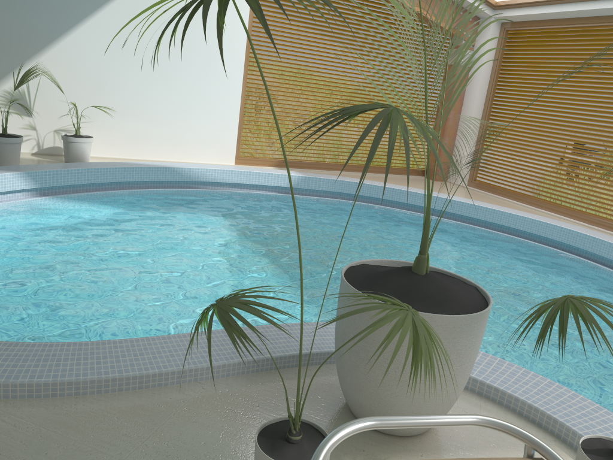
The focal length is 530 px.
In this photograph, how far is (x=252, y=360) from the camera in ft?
8.71

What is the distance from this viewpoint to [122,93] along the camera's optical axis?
7833 millimetres

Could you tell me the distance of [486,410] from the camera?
263 centimetres

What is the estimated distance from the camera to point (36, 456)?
1933mm

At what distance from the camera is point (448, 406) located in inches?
89.0

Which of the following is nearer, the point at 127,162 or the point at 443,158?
the point at 127,162

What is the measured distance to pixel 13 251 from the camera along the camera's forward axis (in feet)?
15.0

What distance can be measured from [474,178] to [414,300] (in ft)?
28.2

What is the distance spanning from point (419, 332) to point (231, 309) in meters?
0.56

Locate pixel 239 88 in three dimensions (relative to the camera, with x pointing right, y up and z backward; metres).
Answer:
(-1.08, 2.27, -8.55)

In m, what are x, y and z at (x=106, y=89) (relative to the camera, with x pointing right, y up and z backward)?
(-2.91, 2.04, -7.73)

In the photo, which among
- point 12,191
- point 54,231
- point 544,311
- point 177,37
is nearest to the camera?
point 544,311

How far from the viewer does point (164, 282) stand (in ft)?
14.2

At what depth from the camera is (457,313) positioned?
83.4 inches

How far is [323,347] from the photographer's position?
9.44 ft

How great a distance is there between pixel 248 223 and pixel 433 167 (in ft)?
17.1

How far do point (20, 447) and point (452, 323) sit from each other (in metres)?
1.69

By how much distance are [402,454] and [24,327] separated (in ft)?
8.09

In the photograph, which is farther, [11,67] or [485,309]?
[11,67]

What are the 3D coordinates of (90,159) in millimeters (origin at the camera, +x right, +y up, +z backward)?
(-3181, 1043, -7804)

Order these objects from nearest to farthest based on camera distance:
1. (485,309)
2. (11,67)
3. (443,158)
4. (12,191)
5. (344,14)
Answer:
(485,309) < (12,191) < (11,67) < (344,14) < (443,158)

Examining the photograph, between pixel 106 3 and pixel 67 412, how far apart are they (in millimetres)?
6772
